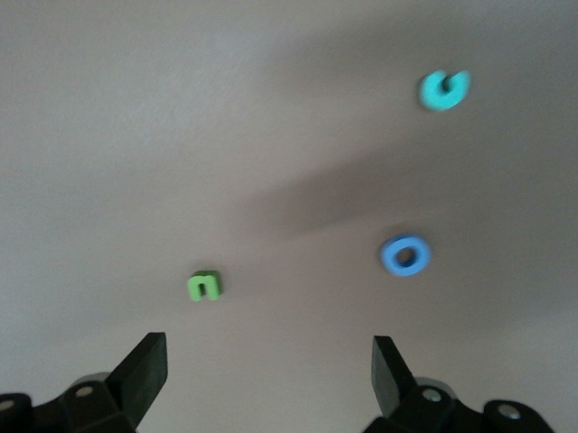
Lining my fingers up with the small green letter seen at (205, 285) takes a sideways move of 6 cm to the left.
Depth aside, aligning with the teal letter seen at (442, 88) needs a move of 11 cm to the right and 14 cm up.
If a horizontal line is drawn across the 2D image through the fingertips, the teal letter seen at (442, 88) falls above it.
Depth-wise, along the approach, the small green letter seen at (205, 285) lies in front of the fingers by 12 cm.
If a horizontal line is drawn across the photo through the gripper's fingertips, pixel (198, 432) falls below it.
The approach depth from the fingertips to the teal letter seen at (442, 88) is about 7 cm.
